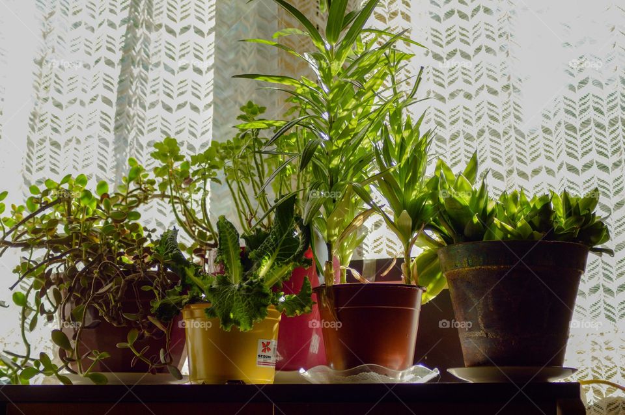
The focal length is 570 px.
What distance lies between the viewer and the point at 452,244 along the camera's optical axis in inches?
36.7

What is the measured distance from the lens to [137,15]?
1.63m

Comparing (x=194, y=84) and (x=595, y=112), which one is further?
(x=194, y=84)

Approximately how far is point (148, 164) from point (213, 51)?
1.27 feet

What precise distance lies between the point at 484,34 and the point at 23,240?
1195 millimetres

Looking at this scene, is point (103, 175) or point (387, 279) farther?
point (103, 175)

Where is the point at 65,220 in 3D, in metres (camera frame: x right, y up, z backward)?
(-0.49, -0.03, -1.13)

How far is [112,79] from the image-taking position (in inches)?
63.2

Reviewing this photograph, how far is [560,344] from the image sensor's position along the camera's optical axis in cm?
86

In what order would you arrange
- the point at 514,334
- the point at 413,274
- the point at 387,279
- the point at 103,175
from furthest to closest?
1. the point at 103,175
2. the point at 387,279
3. the point at 413,274
4. the point at 514,334

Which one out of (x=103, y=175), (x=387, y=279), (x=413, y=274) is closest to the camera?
(x=413, y=274)

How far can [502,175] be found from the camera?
1.36 metres

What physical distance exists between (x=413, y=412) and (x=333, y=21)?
0.73m

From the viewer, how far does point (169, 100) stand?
1604mm

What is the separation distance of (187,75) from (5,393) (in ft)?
3.37

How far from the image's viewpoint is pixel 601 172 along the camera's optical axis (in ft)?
4.38

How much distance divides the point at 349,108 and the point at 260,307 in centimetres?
45

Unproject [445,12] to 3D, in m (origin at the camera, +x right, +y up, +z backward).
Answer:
(0.36, 0.52, -1.51)

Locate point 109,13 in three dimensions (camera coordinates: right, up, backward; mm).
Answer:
(-591, 564, -1648)

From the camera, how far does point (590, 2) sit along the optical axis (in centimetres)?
141

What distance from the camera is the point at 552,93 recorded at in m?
1.39

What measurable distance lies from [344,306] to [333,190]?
0.73 ft

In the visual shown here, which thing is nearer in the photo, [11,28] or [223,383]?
[223,383]
